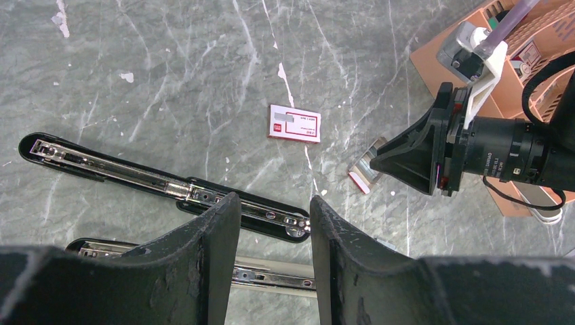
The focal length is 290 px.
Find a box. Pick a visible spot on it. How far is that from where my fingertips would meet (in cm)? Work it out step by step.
Where the fingertips would meet: pixel (274, 198), depth ≈ 14.9 cm
Box: pixel (294, 123), depth ≈ 36.1 cm
Ahead = object depth - fingertip depth = 36.1 - 14.9 = 21.2 cm
Right of the fingertips ≈ 1.6 cm
Down from the fingertips ≈ -6.8 cm
Straight-line distance = √(ahead² + right² + down²) = √(21.2² + 1.6² + (-6.8)²) = 22.3 cm
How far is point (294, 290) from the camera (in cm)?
33.7
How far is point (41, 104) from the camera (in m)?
0.274
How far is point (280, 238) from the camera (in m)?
0.342
